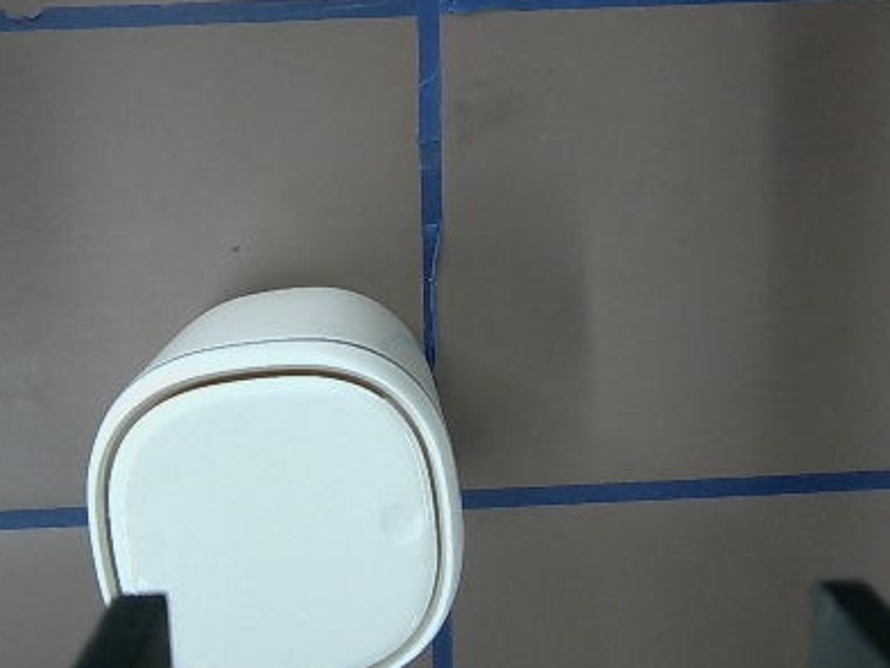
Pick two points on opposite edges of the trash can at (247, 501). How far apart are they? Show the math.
Real size ≈ 12.8 cm
Edge pixels: (89, 529), (455, 465)
Size in pixels = √((455 − 89)² + (529 − 465)²) = 372 px
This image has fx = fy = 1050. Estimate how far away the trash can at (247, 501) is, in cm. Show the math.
Distance = focal length × real size / size in pixels = 1050 × 12.8 / 372 = 36.1 cm
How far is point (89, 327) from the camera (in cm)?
48.8
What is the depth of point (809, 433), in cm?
50.7
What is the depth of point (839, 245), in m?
0.492
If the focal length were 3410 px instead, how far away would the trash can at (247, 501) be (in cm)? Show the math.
Distance = focal length × real size / size in pixels = 3410 × 12.8 / 372 = 117.3 cm
